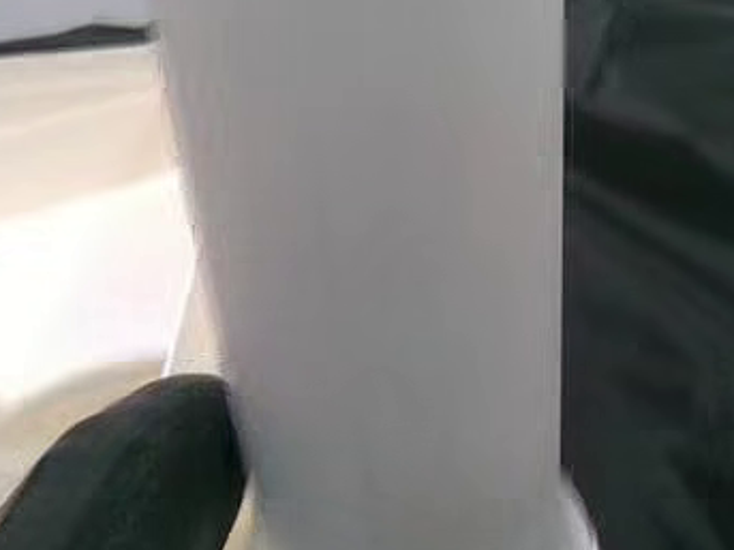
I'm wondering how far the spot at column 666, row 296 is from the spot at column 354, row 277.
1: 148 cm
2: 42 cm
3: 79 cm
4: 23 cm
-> 4
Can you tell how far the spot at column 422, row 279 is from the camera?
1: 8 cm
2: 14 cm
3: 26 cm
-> 1
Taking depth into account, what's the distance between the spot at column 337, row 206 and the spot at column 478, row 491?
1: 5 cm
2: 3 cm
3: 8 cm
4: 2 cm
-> 2
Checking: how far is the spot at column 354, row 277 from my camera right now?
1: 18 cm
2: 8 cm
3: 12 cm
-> 2
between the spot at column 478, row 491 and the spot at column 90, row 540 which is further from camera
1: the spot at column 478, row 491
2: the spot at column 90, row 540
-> 1
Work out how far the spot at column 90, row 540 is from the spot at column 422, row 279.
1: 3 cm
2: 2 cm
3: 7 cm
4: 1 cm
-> 1
